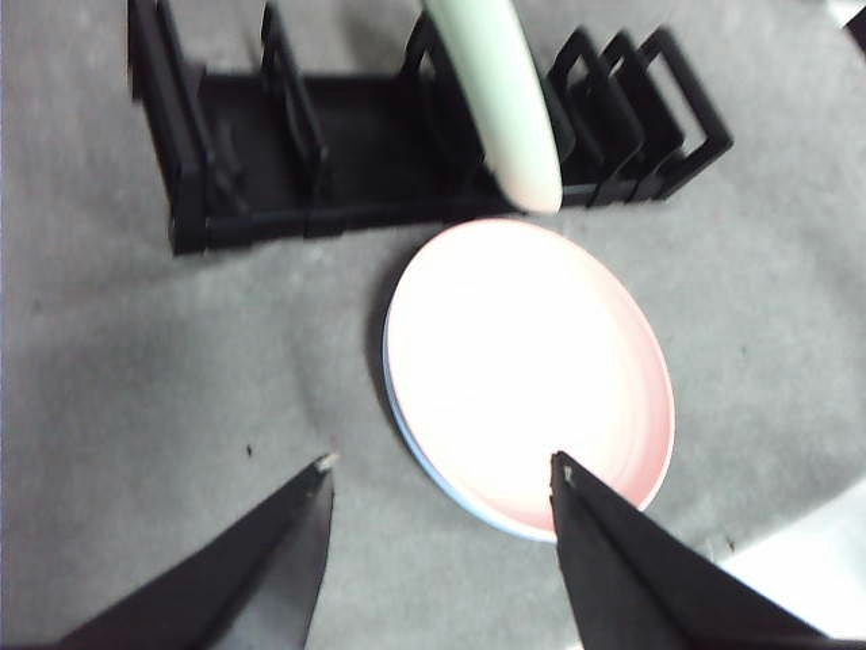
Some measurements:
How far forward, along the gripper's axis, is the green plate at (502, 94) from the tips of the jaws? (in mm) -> 215 millimeters more.
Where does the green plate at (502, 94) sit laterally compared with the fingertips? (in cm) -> 3 centimeters right, approximately.
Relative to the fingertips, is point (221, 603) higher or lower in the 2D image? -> In the 2D image, point (221, 603) appears lower than the fingertips.
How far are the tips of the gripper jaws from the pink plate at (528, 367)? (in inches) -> Distance is 11 inches.
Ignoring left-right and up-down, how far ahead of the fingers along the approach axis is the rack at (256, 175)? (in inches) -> Approximately 11 inches.
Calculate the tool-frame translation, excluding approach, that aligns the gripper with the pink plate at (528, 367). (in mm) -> Shift 56 millimeters right and 98 millimeters down.
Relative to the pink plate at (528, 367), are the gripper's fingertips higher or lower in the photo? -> The gripper's fingertips are lower in the photo.
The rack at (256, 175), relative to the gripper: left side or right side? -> Left, judging by the image.
